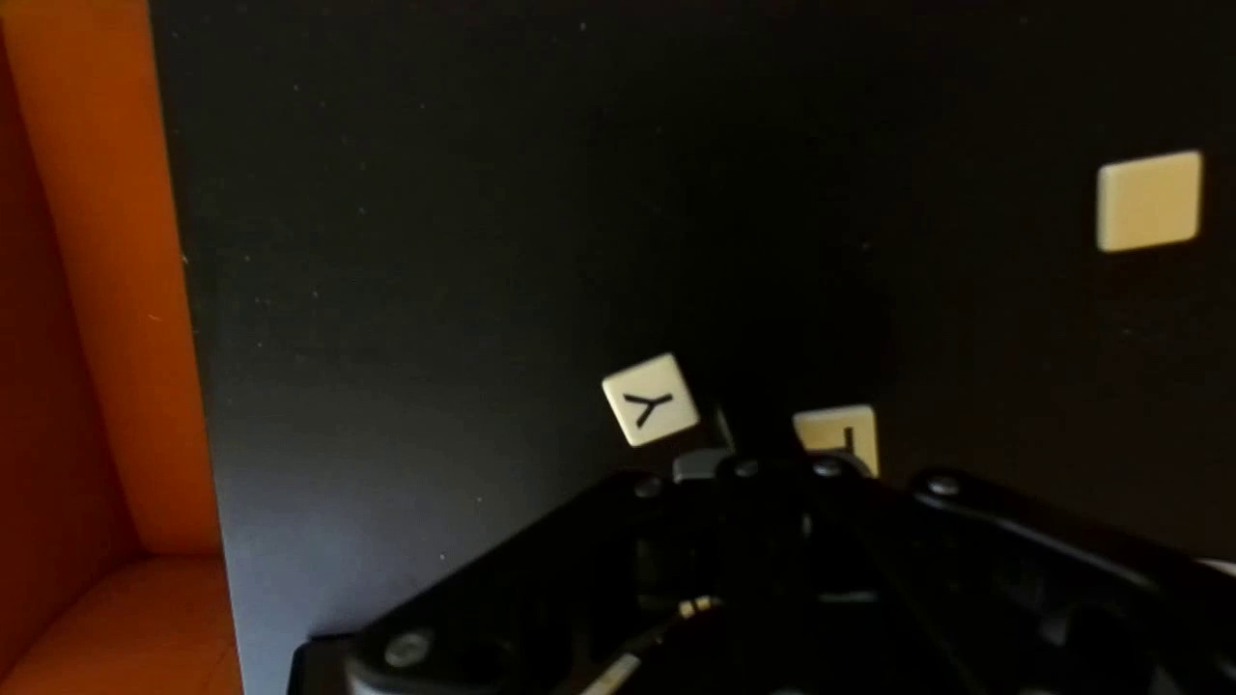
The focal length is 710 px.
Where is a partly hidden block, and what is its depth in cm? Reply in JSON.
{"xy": [838, 433], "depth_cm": 17.6}
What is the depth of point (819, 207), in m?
0.161
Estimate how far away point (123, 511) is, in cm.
75.2
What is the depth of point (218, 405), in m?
0.186
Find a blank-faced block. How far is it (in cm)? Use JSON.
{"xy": [1150, 200], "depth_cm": 15.5}
